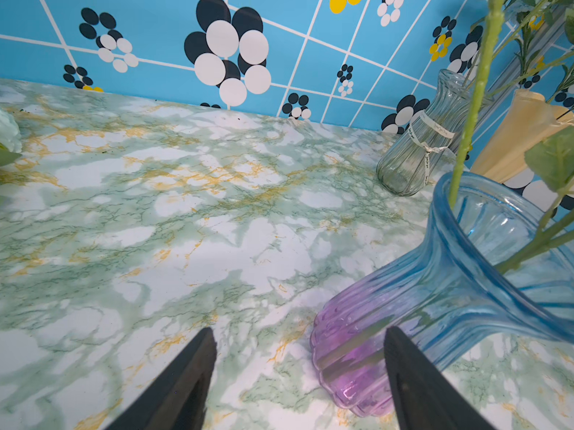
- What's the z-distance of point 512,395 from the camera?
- 314 mm
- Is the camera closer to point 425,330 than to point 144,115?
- Yes
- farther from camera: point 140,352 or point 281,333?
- Point 281,333
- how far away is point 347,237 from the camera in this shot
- 398 mm
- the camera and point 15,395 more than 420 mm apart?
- No
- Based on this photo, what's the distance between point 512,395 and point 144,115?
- 675 mm
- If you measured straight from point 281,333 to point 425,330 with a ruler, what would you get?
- 166 mm
